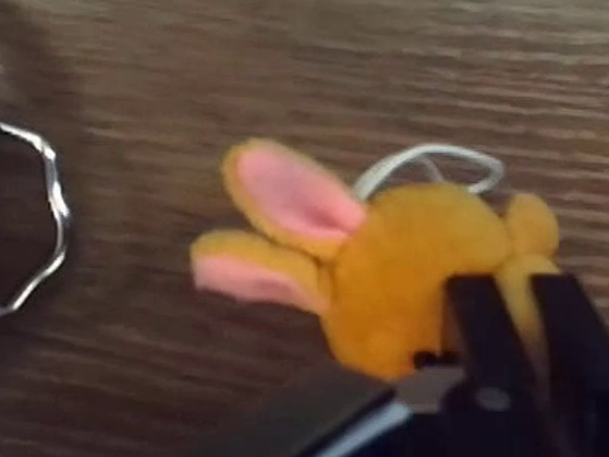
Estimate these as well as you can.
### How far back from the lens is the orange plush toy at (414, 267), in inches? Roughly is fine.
approx. 7in

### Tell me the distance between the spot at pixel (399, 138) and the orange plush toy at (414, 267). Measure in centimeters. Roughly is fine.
approx. 6cm

